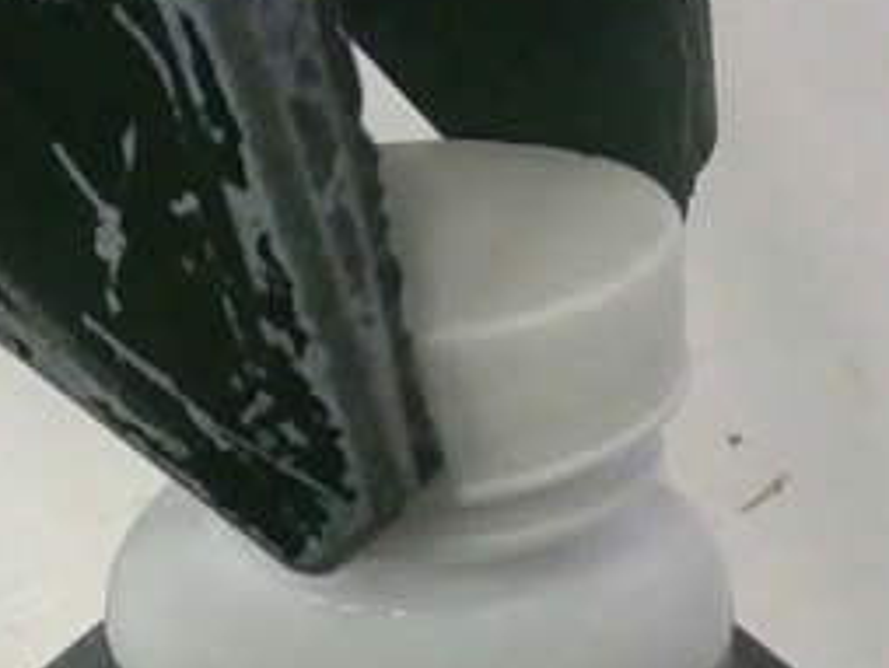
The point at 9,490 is 0.00 metres above the table.
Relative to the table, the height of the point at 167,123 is 0.28 metres.
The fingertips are 0.19 metres off the table.
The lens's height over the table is 0.33 metres.
